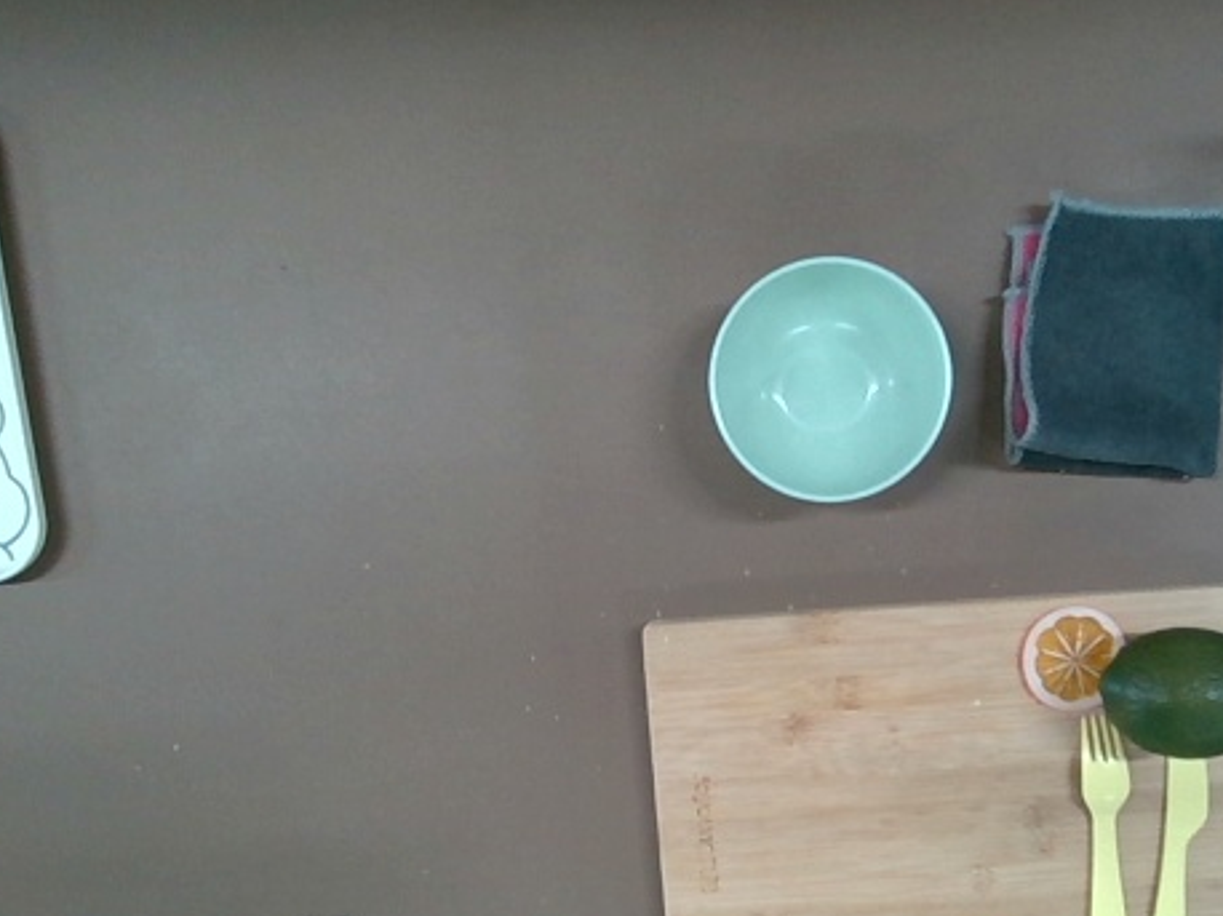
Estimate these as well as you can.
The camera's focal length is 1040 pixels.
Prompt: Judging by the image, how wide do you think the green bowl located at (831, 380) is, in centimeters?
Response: That'd be about 12.1 centimeters.

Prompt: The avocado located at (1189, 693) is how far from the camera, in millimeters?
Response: Its depth is about 502 millimeters.

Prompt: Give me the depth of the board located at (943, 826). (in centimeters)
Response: Around 57.3 centimeters.

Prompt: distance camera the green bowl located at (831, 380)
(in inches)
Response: 21.7 inches or so.

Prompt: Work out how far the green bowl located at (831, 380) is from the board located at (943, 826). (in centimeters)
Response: Somewhere around 25.3 centimeters.

